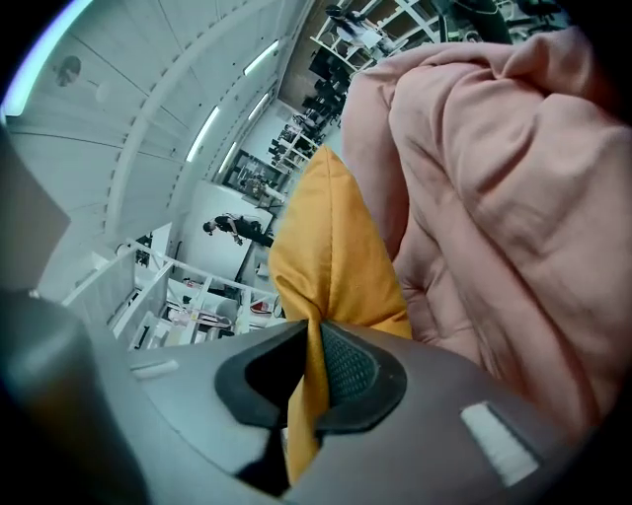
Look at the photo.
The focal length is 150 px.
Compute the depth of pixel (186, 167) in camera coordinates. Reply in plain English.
Roughly 8.6 feet from the viewpoint.
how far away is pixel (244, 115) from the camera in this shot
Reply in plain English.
Approximately 12.5 feet.
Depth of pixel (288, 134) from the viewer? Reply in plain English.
Estimated at 11.2 feet.
